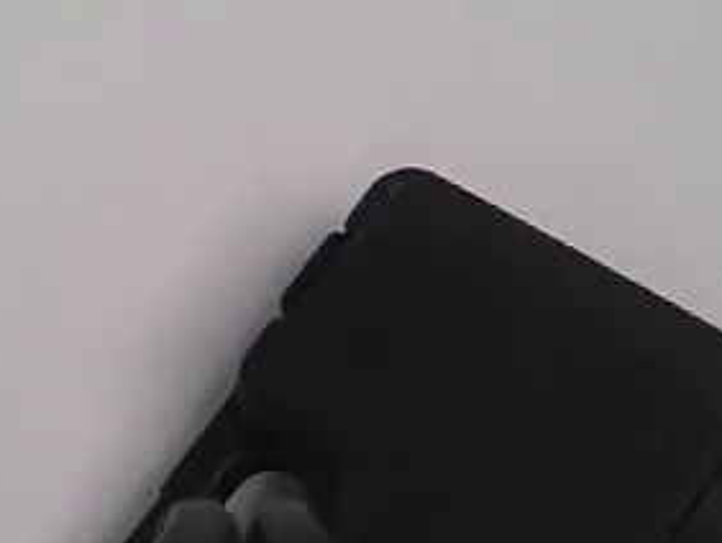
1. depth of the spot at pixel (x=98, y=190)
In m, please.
0.407 metres
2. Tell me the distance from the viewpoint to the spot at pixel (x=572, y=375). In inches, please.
12.5 inches
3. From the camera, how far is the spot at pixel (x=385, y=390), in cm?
32.2 centimetres
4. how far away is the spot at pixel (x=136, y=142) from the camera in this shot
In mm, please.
413 millimetres
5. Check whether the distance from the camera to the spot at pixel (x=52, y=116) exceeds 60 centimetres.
nope
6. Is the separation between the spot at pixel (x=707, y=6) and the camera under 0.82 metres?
yep
